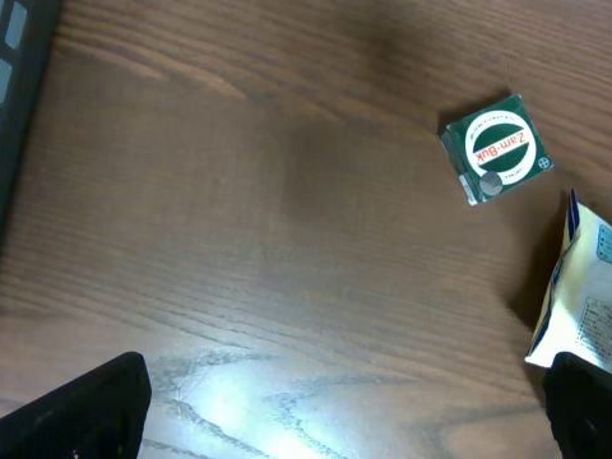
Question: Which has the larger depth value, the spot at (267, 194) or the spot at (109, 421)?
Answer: The spot at (267, 194), I'd say.

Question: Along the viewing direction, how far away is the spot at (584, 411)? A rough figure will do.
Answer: Around 7 centimetres.

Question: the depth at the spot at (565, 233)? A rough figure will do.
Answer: Around 30 centimetres.

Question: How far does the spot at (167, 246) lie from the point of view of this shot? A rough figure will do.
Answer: I'd say 31 centimetres.

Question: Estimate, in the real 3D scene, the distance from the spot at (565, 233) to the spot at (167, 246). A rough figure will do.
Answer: Roughly 30 centimetres in a straight line.

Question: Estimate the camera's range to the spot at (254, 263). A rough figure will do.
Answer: It's about 31 centimetres away.

